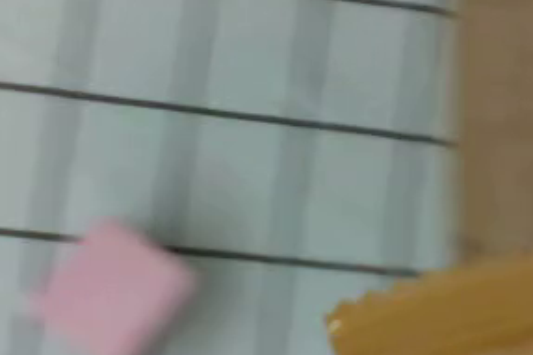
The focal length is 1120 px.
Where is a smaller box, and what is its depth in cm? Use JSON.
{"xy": [112, 296], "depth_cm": 32.4}
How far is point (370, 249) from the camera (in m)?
0.373
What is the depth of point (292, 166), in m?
0.374
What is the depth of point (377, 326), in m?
0.112
